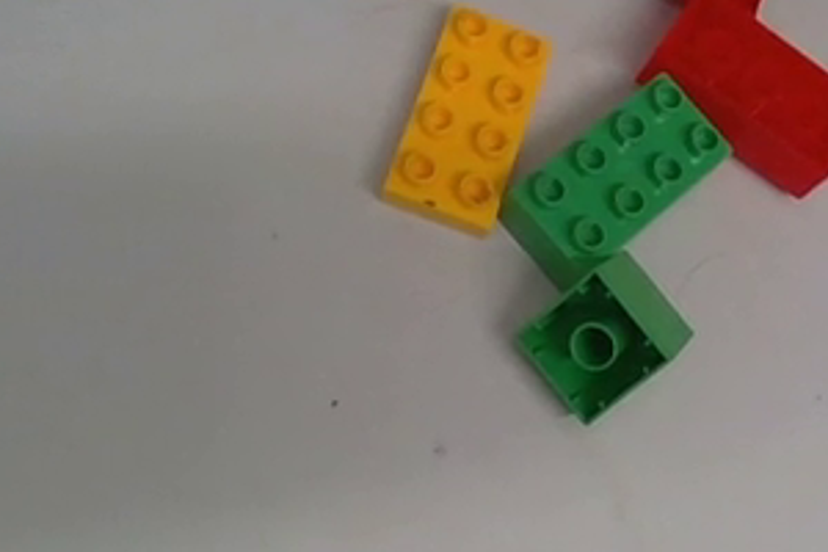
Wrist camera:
If the image were flipped vertically, which would be further left, the long green brick near 622,183 or the yellow-orange brick near 465,109?
the yellow-orange brick
If this camera image were flipped horizontally twice, which side of the yellow-orange brick near 465,109 would the square green brick near 603,338 be on: left or right?
right
Someone sharing the camera's viewpoint is told to glance toward the square green brick near 603,338. With 12 o'clock straight ahead, should they glance nearer 9 o'clock or 3 o'clock?
3 o'clock
